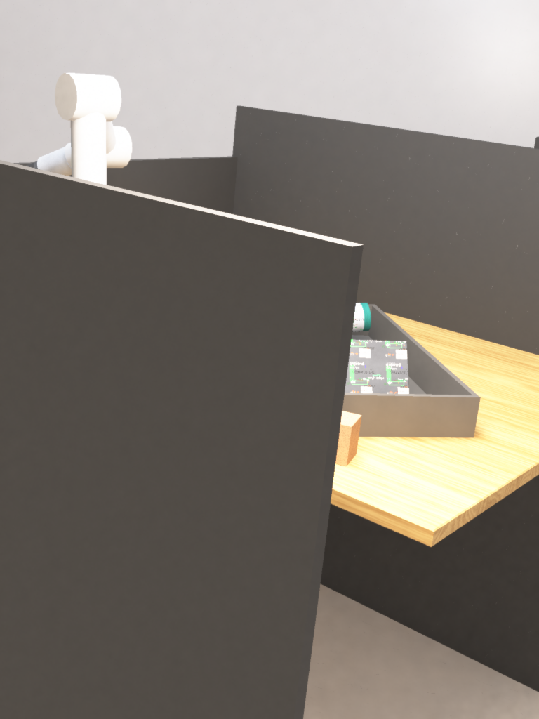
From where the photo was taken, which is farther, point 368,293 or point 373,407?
point 368,293

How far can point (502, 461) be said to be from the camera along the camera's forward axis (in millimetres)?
1563

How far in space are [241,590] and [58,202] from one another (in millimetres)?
533

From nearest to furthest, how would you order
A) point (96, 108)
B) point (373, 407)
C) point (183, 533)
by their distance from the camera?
point (183, 533)
point (373, 407)
point (96, 108)

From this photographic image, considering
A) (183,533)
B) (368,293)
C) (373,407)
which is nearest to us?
(183,533)

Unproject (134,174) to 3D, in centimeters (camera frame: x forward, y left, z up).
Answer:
(235.4, 33.6, 46.1)

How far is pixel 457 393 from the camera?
169.3 cm

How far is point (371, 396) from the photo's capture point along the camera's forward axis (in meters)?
1.580

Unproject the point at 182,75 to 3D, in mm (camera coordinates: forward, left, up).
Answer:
(5154, 473, 1548)

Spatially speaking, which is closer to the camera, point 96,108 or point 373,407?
point 373,407

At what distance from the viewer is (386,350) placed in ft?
5.642

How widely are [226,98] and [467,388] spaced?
3.806 meters

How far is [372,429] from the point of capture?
1.601m

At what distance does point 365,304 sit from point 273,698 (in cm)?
107.3

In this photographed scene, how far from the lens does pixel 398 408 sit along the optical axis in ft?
5.241

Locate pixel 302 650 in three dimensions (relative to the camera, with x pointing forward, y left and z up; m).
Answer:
(1.077, -0.038, -0.331)

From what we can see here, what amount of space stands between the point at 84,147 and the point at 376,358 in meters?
0.651

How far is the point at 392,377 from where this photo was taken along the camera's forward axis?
1.711 metres

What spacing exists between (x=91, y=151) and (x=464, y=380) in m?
0.875

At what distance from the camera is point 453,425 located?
162.9 cm

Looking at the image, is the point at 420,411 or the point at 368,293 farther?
the point at 368,293

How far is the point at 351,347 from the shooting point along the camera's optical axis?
170.6cm

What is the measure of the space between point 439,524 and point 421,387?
568 millimetres
